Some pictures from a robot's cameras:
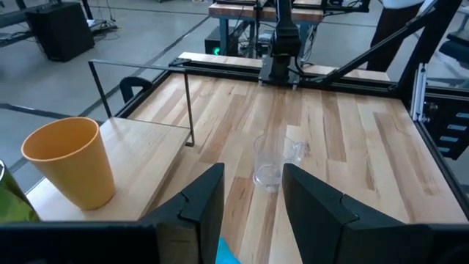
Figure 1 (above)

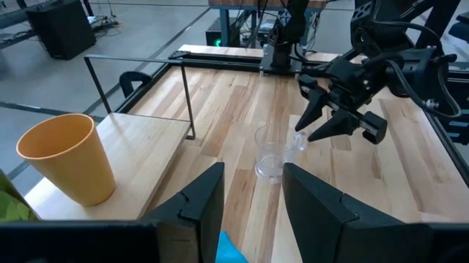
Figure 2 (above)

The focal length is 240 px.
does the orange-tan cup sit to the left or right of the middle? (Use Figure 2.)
Left.
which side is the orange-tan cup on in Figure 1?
Left.
